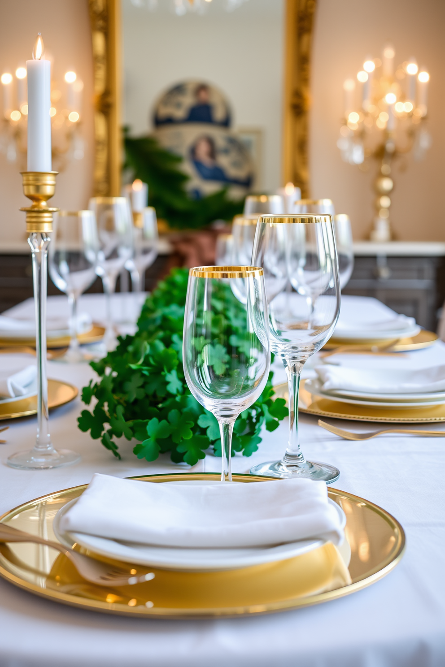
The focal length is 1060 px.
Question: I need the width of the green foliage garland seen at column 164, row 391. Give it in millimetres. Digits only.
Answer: 181

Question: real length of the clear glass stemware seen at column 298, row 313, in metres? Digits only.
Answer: 0.252

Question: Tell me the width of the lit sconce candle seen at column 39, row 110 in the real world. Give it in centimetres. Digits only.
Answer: 2.0

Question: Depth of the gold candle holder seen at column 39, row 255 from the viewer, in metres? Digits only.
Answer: 1.096

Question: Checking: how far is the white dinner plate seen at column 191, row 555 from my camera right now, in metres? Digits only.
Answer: 0.801

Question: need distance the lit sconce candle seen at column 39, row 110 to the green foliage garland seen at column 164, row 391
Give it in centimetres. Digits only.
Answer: 30.9

